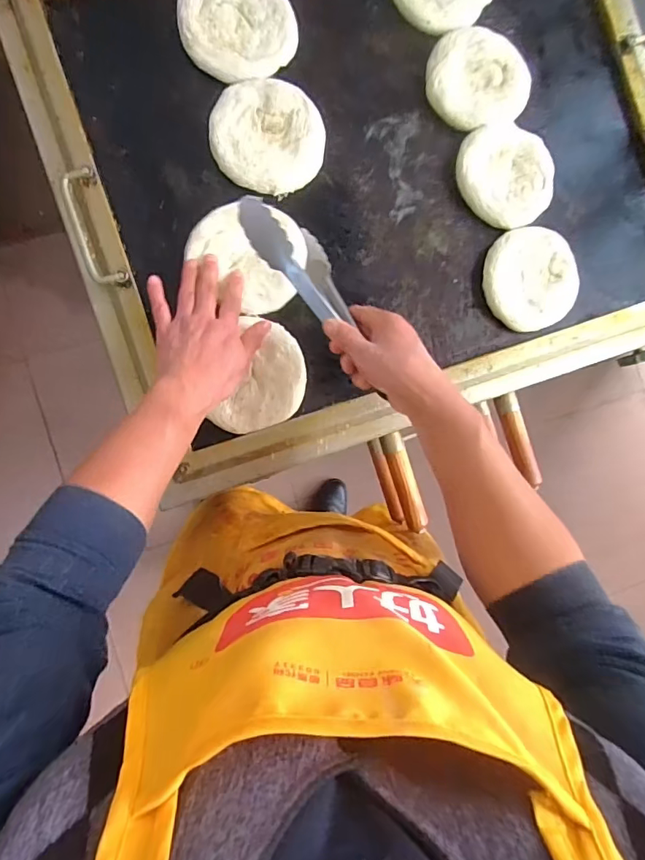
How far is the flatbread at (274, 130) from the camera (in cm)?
59.7
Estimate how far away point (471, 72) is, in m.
0.63
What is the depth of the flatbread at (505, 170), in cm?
64.4
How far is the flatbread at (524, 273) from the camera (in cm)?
64.2
